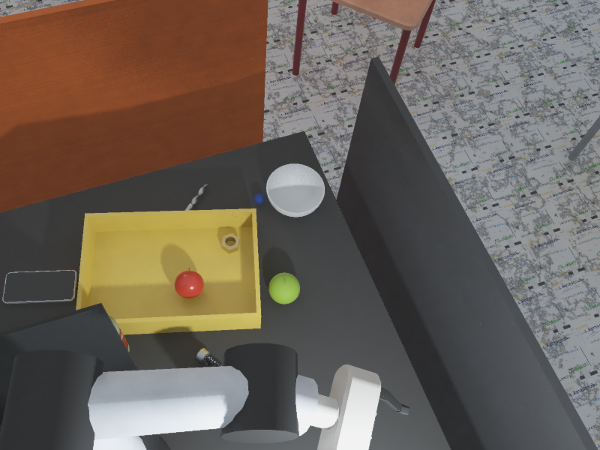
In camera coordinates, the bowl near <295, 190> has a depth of 5 ft.
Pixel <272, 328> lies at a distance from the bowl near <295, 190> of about 1 ft.
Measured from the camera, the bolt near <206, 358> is 4 ft away.
